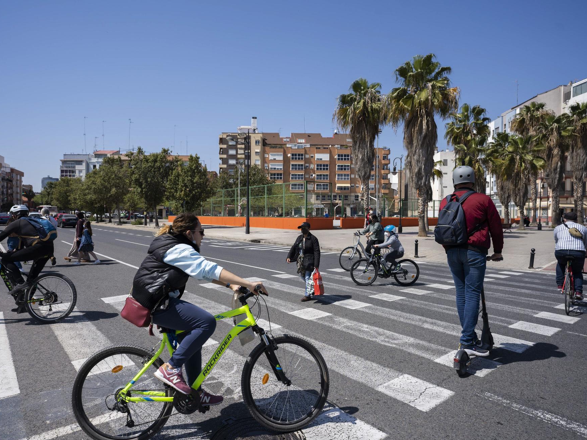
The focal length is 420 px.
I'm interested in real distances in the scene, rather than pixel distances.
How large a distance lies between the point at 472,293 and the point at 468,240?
1.78 feet

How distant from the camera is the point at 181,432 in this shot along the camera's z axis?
3189 mm

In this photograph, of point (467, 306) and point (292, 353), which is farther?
point (467, 306)

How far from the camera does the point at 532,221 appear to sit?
177 feet

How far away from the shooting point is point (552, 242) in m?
23.6

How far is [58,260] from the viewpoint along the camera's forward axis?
1478cm

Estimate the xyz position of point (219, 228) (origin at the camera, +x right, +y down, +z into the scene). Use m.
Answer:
(-6.96, 0.79, 39.39)

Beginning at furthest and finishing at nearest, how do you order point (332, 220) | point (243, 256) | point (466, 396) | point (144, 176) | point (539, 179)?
point (539, 179)
point (144, 176)
point (332, 220)
point (243, 256)
point (466, 396)

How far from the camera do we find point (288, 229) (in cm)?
3441

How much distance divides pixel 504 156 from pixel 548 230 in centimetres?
890

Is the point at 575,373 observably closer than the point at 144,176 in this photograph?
Yes

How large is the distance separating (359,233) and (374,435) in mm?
8858

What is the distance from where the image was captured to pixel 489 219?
4361mm

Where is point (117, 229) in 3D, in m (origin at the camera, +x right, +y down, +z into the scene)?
(-18.46, 0.95, 43.68)

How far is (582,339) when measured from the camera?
5.70m

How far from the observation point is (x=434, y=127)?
24781mm

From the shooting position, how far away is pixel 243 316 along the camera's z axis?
3.11m

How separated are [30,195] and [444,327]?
8.74 meters

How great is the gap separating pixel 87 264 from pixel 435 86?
2041 centimetres

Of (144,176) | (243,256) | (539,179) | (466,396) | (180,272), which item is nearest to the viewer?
(180,272)

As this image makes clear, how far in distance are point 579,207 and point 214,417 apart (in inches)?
1908

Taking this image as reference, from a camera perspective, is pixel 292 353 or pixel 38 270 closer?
pixel 292 353

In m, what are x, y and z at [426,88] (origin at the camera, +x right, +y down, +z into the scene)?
(7.61, -7.56, 24.28)
